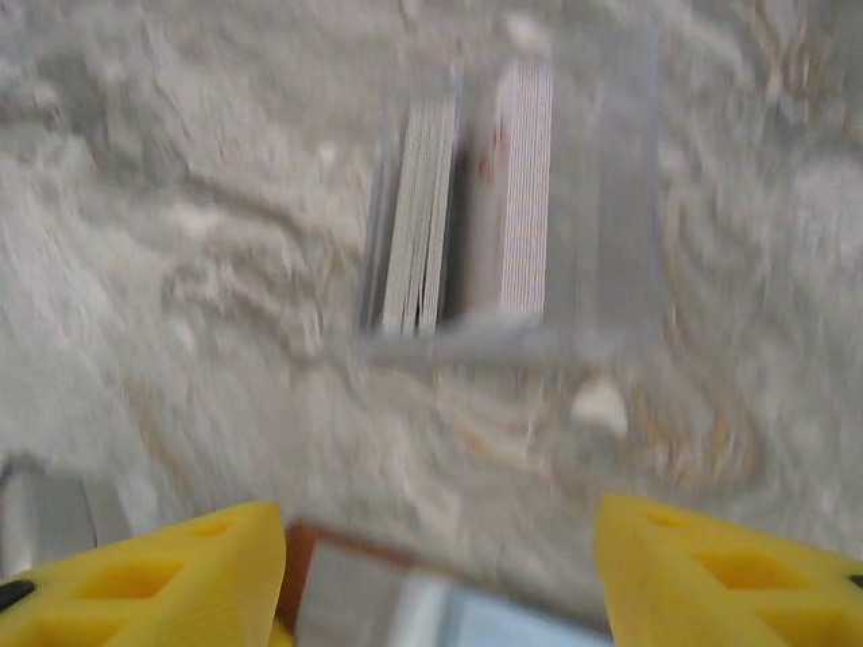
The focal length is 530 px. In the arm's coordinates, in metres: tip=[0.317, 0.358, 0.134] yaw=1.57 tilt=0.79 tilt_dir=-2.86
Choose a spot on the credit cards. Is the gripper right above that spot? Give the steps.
Credit cards: pixel (421, 223)
Going straight down, the gripper lands at: (524, 504)
Error right in the image ~ -0.020 m
Error up in the image ~ 0.091 m
Image right, in the arm's axes = (cos(yaw), sin(yaw)) = (cos(1.57), sin(1.57)) = (0.001, 1.000)
Image up, in the arm's axes = (-sin(yaw), cos(yaw)) = (-1.000, 0.001)
Move = error right * image right + error up * image up = -0.020 * (0.001, 1.000) + 0.091 * (-1.000, 0.001) = (-0.091, -0.020) m
Goal = tip + move = (0.317, 0.358) + (-0.091, -0.020) = (0.226, 0.338) m
Length of the move = sqrt((-0.091)**2 + (-0.020)**2) = 0.093 m
Lined up (within 0.02 m)? 0.093 >= 0.02, so no
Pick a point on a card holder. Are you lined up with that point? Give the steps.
Card holder: pixel (577, 256)
Going straight down, the gripper lands at: (524, 504)
Error right in the image ~ 0.029 m
Error up in the image ~ 0.097 m
Image right, in the arm's axes = (cos(yaw), sin(yaw)) = (cos(1.57), sin(1.57)) = (0.001, 1.000)
Image up, in the arm's axes = (-sin(yaw), cos(yaw)) = (-1.000, 0.001)
Move = error right * image right + error up * image up = 0.029 * (0.001, 1.000) + 0.097 * (-1.000, 0.001) = (-0.097, 0.029) m
Goal = tip + move = (0.317, 0.358) + (-0.097, 0.029) = (0.220, 0.387) m
Length of the move = sqrt((-0.097)**2 + 0.029**2) = 0.101 m
Lined up (within 0.02 m)? 0.101 >= 0.02, so no
